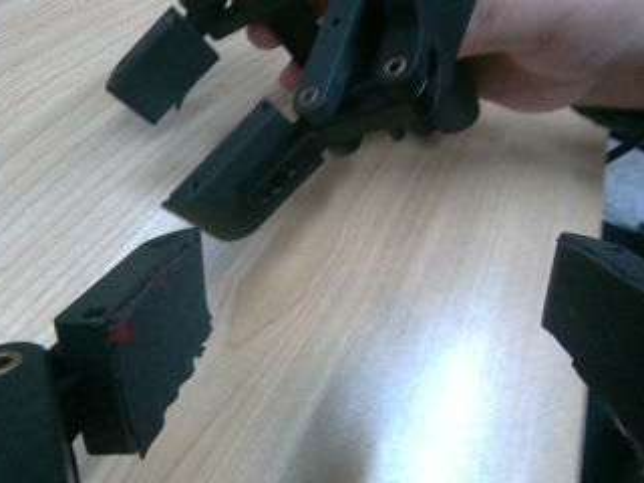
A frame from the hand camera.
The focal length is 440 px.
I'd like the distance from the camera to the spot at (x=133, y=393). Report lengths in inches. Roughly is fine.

3 inches.

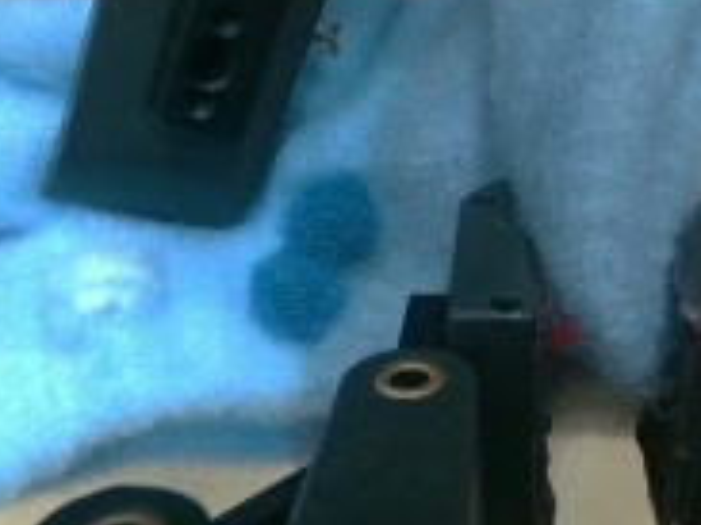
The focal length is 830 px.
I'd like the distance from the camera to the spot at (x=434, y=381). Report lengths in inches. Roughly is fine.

3 inches.

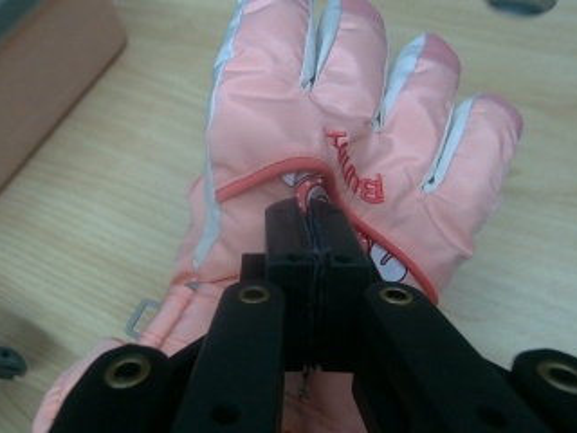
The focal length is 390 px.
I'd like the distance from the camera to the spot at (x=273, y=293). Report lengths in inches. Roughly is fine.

3 inches.

